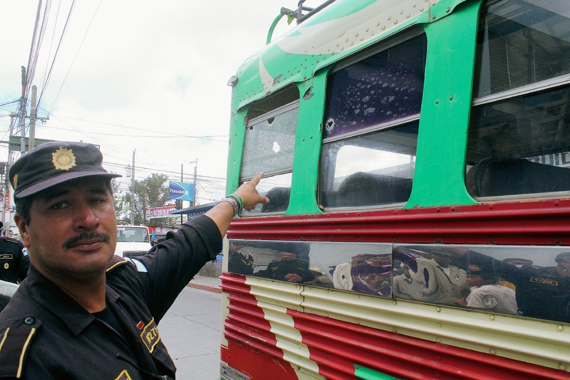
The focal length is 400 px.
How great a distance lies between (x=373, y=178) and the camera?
6.93 feet

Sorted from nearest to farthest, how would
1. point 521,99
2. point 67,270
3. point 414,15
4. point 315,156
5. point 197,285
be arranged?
point 67,270, point 521,99, point 414,15, point 315,156, point 197,285

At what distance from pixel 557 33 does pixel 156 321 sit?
197cm

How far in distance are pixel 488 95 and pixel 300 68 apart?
1.31 metres

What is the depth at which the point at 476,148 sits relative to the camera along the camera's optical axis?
5.48ft

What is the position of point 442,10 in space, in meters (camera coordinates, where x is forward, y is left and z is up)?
(1.78, -0.70, 0.80)

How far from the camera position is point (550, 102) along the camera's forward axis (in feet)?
4.83

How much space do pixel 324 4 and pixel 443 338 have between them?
7.09 feet

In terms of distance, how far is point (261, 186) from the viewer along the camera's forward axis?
303 centimetres

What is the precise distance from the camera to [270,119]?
298 cm

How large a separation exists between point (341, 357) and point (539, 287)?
106cm

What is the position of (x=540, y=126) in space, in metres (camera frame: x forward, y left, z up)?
(1.52, -0.96, 0.24)

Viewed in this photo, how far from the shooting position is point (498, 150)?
1639mm

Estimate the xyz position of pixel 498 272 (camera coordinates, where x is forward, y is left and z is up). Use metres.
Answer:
(1.41, -0.75, -0.29)

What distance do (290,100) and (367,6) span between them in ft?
2.88

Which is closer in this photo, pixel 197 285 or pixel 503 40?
pixel 503 40

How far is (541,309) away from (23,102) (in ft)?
64.3

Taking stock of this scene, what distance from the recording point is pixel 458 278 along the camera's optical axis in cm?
153

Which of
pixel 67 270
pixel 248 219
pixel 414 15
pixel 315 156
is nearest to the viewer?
pixel 67 270

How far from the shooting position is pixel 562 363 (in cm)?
129

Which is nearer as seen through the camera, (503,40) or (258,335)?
(503,40)

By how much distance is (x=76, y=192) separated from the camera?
1287mm

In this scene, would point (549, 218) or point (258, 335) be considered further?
point (258, 335)
